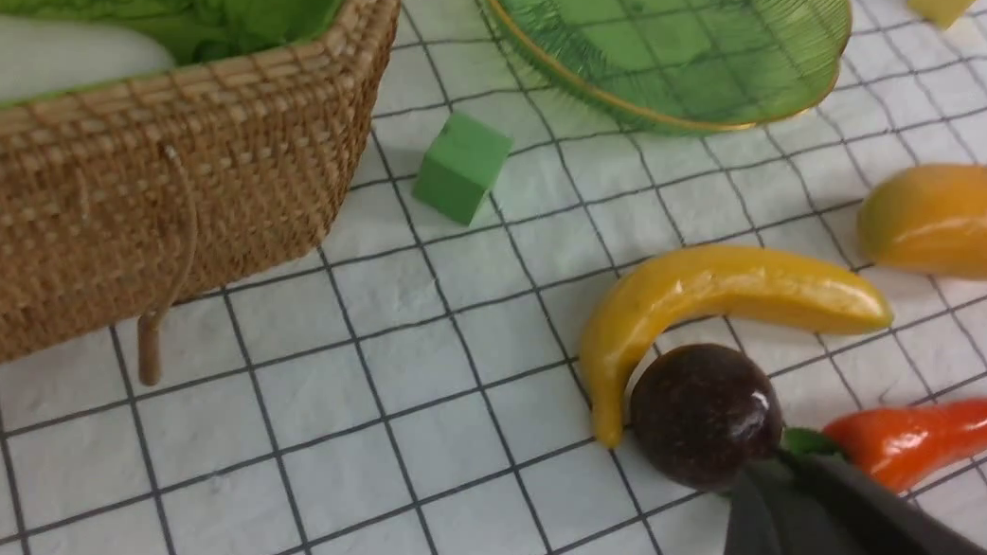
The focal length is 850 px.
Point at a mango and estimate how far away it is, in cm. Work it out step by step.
Position in the image: (956, 219)
Edges: (949, 276), (963, 165)
Apparent size = √((963 - 949)² + (276 - 165)²) = 112 px
True size ≈ 6.3 cm
Depth = focal length × true size / apparent size = 850 × 6.3 / 112 = 47.8 cm
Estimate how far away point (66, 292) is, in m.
0.32
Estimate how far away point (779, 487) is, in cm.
10.4
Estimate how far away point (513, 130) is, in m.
0.46
